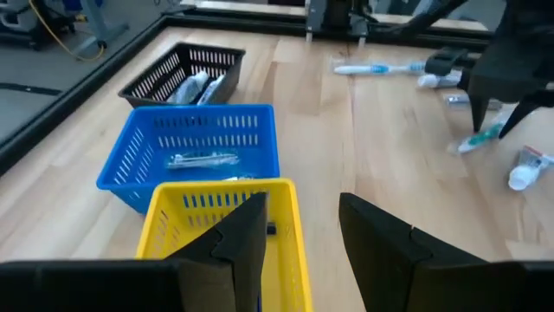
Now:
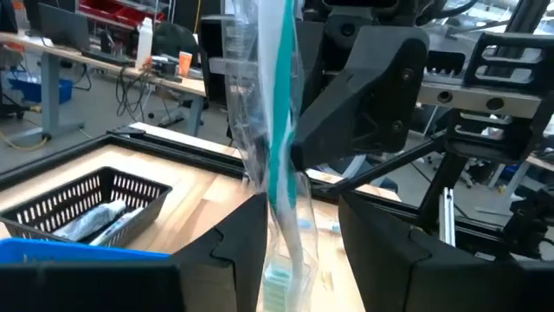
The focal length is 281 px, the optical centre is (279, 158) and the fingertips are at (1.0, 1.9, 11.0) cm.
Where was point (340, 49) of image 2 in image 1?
out of view
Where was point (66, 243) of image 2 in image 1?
[180, 106]
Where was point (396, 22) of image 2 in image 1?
out of view
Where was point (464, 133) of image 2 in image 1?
out of view
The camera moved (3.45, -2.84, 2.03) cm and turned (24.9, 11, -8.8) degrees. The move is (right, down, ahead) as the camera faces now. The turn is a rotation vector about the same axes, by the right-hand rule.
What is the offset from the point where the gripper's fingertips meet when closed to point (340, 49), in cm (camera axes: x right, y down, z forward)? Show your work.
Match in image 1: out of view, so can't triangulate
Depth by eye ≈ 15.3 cm
Right of the camera = (x - centre x) × depth / focal length = (340 - 279) × 15.3 / 281 = 3.3 cm
Down from the camera = (y - centre y) × depth / focal length = (49 - 158) × 15.3 / 281 = -5.9 cm
From the fingertips = (right, down, depth) - fingertips = (3.3, -5.9, 15.3) - (1.0, 1.9, 11.0) = (2.3, -7.8, 4.3) cm
Is that point where the fingertips would close? no
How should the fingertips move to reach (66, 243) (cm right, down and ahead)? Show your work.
Match in image 1: (180, 106)
Lens distortion: too large to triangulate
Depth by eye ≈ 26.3 cm
Right of the camera ≈ -20.2 cm
Down from the camera ≈ 8.0 cm
From the fingertips = (right, down, depth) - fingertips = (-20.2, 8.0, 26.3) - (1.0, 1.9, 11.0) = (-21.2, 6.1, 15.3) cm
Is that point where the fingertips would close? no
